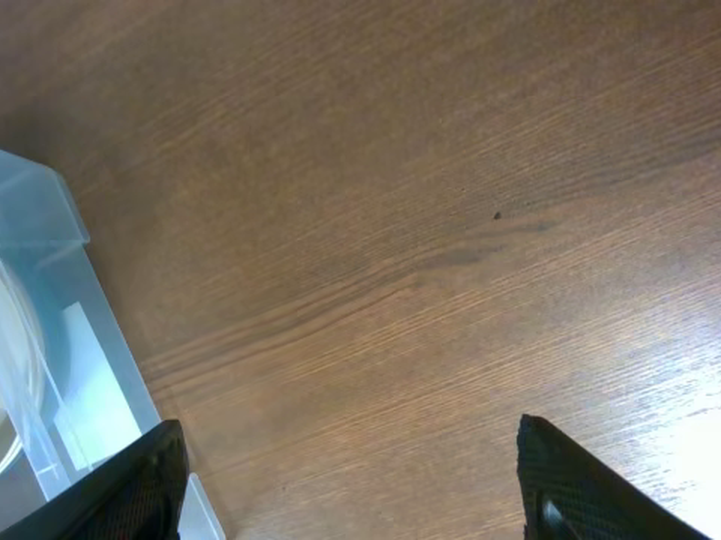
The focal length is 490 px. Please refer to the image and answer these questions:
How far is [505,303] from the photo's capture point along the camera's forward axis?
0.339 m

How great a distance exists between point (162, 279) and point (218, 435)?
12.9 cm

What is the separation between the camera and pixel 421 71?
34.0cm

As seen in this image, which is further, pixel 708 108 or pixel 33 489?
pixel 33 489

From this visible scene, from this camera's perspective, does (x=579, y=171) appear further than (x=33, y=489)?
No

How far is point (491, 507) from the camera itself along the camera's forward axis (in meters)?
0.347

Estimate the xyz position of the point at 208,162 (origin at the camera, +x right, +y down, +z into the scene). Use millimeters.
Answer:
(-116, -81, 365)

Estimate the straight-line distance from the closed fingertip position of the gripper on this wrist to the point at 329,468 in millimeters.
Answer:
291

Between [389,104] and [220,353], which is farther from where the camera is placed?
[220,353]

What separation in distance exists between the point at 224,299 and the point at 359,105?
0.572 ft

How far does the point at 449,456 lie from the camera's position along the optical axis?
1.145ft

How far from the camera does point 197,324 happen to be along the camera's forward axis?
1.218 feet

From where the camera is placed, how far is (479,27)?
334mm

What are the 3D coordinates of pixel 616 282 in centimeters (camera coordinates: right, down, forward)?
(17.0, 0.8, 32.9)

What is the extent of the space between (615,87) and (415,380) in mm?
238

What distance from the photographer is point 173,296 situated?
1.224 ft

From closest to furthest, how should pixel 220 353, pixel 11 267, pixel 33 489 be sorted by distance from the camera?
pixel 11 267
pixel 220 353
pixel 33 489

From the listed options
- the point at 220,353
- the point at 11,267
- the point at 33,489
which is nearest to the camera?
the point at 11,267

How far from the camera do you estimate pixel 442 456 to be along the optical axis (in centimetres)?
35.0

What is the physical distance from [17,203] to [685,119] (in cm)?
45.3

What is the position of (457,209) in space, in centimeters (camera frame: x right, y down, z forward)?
(6.7, -4.2, 34.1)

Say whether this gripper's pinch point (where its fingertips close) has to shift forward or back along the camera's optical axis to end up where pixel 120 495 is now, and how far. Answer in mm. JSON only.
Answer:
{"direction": "back", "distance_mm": 26}

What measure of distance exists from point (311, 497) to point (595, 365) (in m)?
0.224

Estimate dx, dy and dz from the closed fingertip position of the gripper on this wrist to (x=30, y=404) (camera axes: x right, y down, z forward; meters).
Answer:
(-0.176, 0.039, 0.163)

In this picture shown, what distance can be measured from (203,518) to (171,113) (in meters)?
0.314

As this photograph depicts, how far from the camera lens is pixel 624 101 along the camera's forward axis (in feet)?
1.060

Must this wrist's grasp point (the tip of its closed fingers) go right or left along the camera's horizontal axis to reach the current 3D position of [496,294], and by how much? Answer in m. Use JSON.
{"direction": "right", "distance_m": 0.097}
